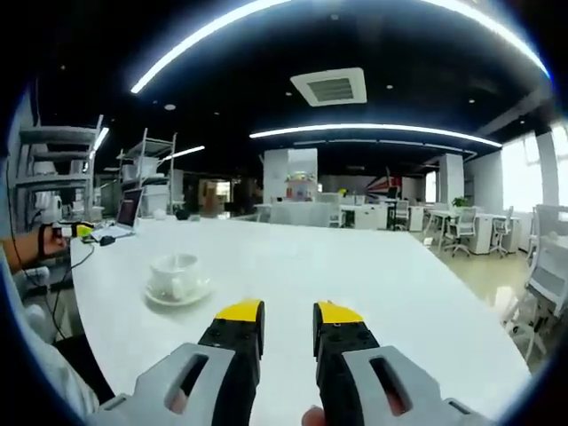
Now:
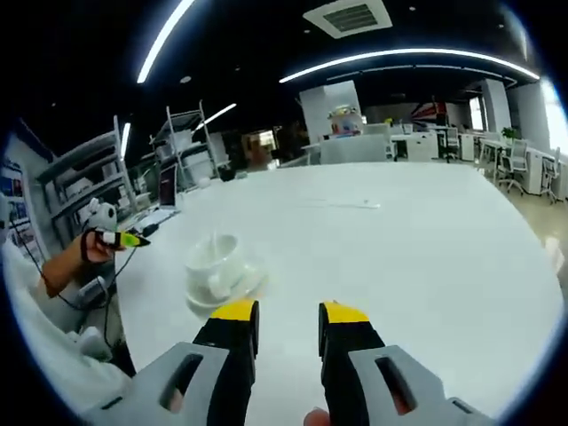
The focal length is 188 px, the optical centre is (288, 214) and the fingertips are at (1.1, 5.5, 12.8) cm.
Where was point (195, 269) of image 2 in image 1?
[160, 271]
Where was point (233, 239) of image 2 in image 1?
[194, 258]
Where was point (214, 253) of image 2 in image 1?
[175, 264]
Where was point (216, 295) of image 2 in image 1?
[175, 295]
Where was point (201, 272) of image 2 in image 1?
[164, 275]
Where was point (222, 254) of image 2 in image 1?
[182, 268]
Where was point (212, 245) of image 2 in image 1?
[174, 259]
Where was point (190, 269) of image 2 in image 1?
[155, 270]
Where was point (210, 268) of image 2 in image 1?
[173, 273]
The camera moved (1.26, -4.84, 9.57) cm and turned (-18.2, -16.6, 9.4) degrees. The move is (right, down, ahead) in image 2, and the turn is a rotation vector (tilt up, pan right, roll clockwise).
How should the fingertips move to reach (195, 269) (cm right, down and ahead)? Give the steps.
In image 1: (160, 271)
Lens distortion: too large to triangulate
Depth by eye ≈ 23.4 cm
Right of the camera ≈ -13.0 cm
Down from the camera ≈ 7.8 cm
Offset = (right, down, depth) - fingertips = (-13.0, 7.8, 23.4) - (1.1, 5.5, 12.8) = (-14.1, 2.3, 10.6) cm
If I closed now, would that point be between the fingertips? no
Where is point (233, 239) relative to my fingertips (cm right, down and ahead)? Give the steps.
In image 1: (194, 258)
Lens distortion: too large to triangulate
Depth by eye ≈ 29.5 cm
Right of the camera ≈ -8.8 cm
Down from the camera ≈ 4.1 cm
Offset = (right, down, depth) - fingertips = (-8.8, 4.1, 29.5) - (1.1, 5.5, 12.8) = (-9.9, -1.4, 16.7) cm
If I closed now, would that point be between the fingertips? no
